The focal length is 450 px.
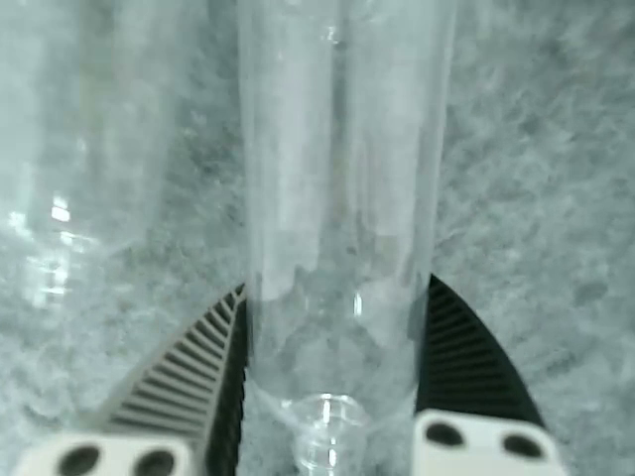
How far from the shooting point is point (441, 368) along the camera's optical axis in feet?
0.336

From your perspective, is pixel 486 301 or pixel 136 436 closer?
pixel 136 436

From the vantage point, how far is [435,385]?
0.320 ft

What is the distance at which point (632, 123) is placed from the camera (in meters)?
0.129

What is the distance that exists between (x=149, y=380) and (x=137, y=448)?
0.069ft

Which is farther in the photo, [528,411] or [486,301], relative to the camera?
[486,301]

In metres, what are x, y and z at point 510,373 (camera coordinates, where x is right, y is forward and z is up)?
(0.045, 0.100, -0.031)

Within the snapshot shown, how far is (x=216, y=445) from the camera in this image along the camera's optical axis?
0.290ft

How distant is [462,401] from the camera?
0.093 meters

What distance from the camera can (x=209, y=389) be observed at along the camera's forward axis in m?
0.098

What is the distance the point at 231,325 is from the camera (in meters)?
0.117

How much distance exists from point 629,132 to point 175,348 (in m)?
0.139

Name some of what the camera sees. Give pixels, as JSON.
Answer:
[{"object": "clear bottle", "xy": [337, 178]}]

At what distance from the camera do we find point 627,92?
0.125 m

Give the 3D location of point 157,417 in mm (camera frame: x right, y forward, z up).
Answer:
(-30, 90, -37)

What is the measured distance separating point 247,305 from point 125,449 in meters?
0.055
